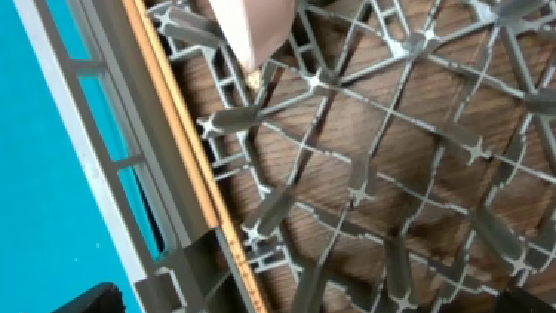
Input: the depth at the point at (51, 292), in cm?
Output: around 35.5 centimeters
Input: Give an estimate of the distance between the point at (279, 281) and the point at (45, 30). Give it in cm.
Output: around 20.0 centimeters
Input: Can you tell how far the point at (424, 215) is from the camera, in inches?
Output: around 11.5 inches
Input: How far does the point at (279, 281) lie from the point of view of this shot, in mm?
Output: around 318 millimeters
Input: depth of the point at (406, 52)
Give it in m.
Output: around 0.272 meters
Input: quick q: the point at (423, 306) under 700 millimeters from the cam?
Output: yes
